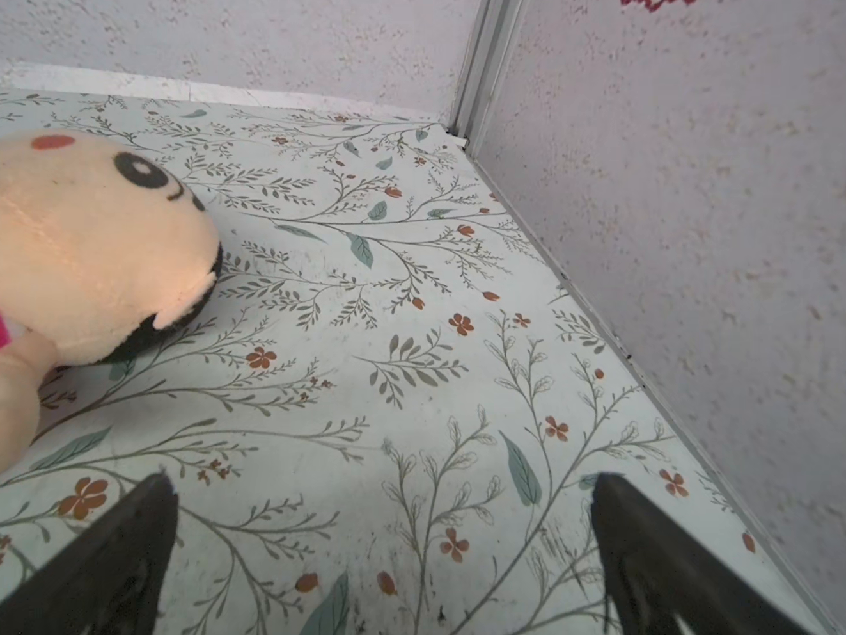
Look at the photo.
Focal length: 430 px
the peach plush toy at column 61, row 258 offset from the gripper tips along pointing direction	3.3in.
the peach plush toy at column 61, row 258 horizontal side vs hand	Left.
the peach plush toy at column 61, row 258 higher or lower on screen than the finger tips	Higher.
